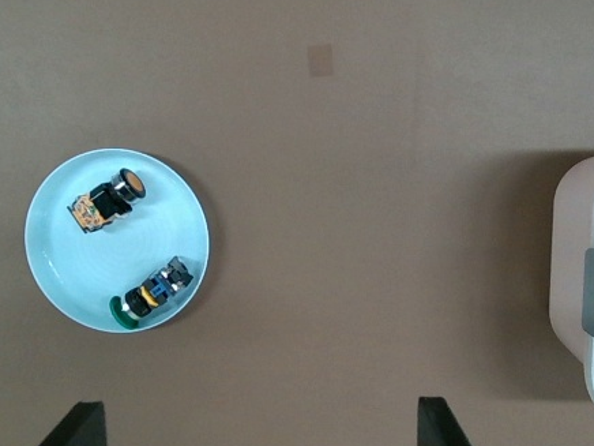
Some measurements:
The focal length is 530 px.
Which object is farther from the gripper's fingertips in 3D space, the similar green-capped switch at pixel (153,293) or the light blue plate at pixel (74,269)?
The light blue plate

To avoid a collision with the orange switch at pixel (108,202), should the gripper sidestep left or right?
Right

In the image, is the orange switch at pixel (108,202) down or up with respect to the similar green-capped switch at pixel (153,293)?
Up

